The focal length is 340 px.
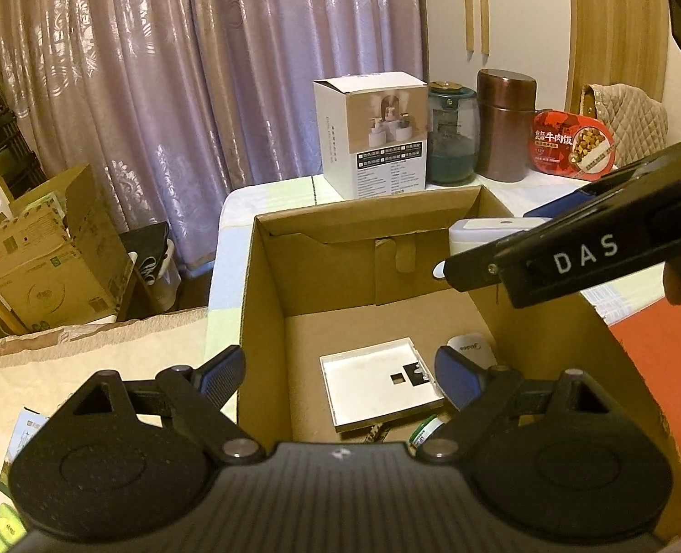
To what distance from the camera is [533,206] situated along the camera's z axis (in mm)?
485

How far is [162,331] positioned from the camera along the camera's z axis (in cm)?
72.0

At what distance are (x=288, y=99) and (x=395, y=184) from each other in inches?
37.76

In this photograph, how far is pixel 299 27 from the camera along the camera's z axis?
1.028 metres

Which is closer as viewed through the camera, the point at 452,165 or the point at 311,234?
the point at 311,234

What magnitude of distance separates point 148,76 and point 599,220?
4.769 feet

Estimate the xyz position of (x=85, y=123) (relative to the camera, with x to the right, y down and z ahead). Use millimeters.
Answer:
(-1084, -637, 1030)

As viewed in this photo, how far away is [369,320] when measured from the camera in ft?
1.145

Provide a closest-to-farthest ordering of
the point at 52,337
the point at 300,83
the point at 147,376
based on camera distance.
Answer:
the point at 147,376 < the point at 52,337 < the point at 300,83

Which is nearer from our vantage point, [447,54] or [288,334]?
[288,334]

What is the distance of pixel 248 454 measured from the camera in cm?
5.8

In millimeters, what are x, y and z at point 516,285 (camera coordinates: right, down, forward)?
(58, 3, 102)

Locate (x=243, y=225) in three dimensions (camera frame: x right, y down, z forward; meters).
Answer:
(-0.149, -0.078, 0.504)

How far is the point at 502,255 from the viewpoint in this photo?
0.103m

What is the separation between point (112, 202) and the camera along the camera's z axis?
1.304 meters

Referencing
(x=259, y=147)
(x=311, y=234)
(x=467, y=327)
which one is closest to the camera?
(x=311, y=234)

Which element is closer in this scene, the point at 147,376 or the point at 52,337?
the point at 147,376

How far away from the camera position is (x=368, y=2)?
97.4 centimetres

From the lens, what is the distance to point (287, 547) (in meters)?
0.037

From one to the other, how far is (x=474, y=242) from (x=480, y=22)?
0.991m

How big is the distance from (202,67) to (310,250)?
3.864 feet

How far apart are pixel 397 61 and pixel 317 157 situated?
1.791ft

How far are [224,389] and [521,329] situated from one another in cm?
24.2
